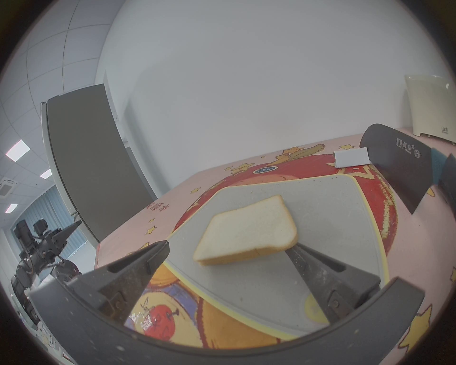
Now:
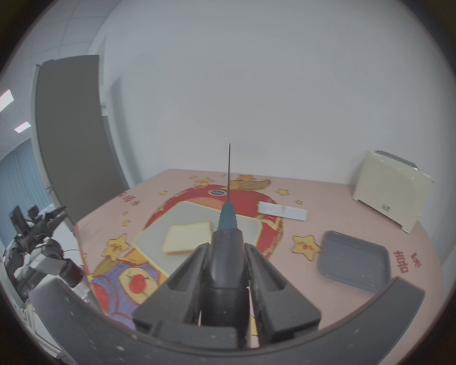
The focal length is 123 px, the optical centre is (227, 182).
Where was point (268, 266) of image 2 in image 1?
on the gripper
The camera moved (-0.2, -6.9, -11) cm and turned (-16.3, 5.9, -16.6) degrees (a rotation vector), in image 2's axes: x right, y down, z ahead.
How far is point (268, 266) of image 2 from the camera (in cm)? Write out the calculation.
In image 1: it moves with the camera, so can't triangulate
Estimated depth ≈ 6.1 cm
